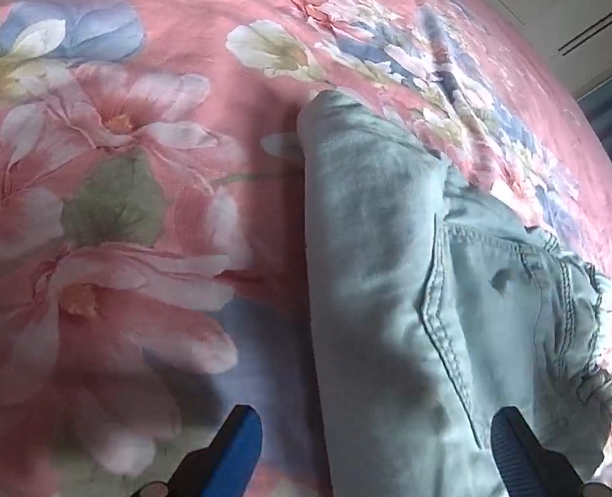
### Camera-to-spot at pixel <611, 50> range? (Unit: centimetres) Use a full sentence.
The distance from the camera to the spot at pixel <611, 50> comes out to 209.3 cm.

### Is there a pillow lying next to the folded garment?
No, there is no pillow next to it.

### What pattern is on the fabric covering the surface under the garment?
Large flowers and leaves

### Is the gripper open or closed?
It is open.

